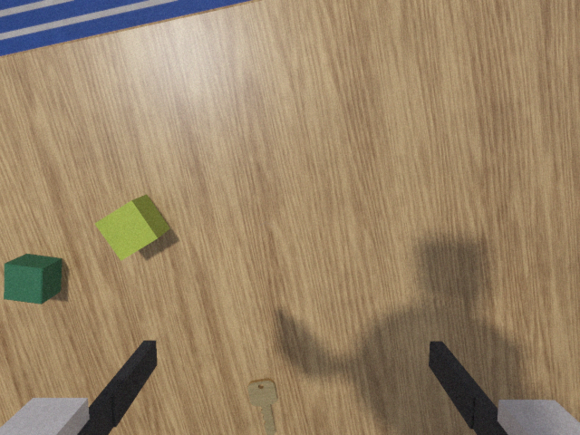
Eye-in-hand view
From the camera, how far is the key at [264, 401], in cm? Tell me briefly.

31.2 centimetres or so.

how far away is the cube at [132, 227] from the camera in this shot
Report lengths in cm. Tell me briefly.

26.0 centimetres or so.

How long would a straight line from the key at [264, 401] to the cube at [132, 227] be, in cm? Tell me briefly.

16.2 centimetres

